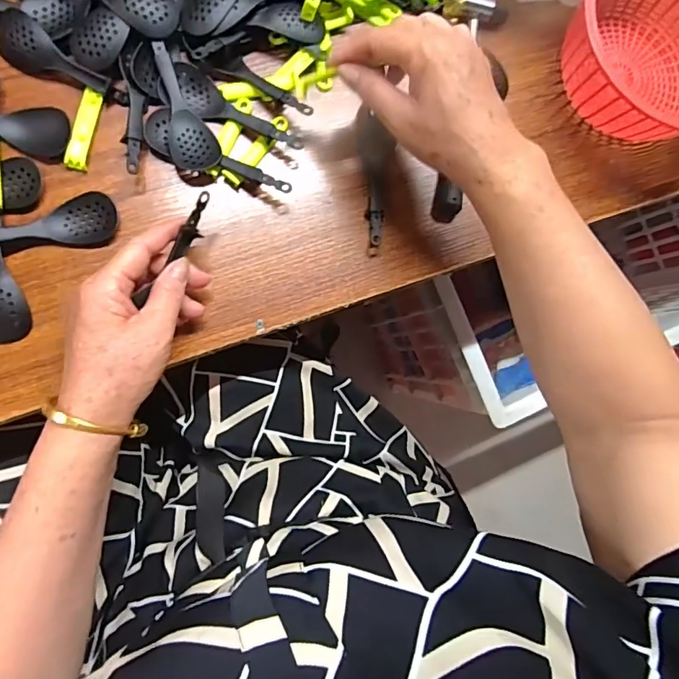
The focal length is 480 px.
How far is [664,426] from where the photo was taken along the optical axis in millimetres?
320

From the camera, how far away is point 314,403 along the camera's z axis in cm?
48.6

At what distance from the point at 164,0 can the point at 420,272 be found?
0.31m

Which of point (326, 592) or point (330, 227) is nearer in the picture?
point (326, 592)

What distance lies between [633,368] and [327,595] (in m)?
0.24

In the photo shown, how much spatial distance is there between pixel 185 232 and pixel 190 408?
0.652ft

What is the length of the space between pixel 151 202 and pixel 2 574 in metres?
0.27

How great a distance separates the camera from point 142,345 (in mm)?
306

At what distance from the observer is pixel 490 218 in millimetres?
341

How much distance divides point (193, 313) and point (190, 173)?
0.12 meters

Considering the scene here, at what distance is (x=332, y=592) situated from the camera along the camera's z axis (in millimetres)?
237

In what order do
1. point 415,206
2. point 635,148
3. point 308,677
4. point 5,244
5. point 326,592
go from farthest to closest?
point 635,148 > point 415,206 > point 5,244 > point 326,592 > point 308,677

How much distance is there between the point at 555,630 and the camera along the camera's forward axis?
0.22 metres

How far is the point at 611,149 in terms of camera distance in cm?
47.2

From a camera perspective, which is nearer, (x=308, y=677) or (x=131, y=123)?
(x=308, y=677)

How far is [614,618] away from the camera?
0.749 feet

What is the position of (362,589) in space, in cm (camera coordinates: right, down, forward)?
(0.9, 11.5, 23.5)

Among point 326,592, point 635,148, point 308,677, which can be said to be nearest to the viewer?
point 308,677

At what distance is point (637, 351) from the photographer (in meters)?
0.33

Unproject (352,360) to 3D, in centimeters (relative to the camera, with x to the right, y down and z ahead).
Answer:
(2.4, 4.1, 113.2)

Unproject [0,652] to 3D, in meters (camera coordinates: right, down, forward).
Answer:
(-0.187, 0.170, 0.265)

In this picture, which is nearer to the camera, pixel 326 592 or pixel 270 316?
pixel 326 592

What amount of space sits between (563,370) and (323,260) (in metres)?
0.20
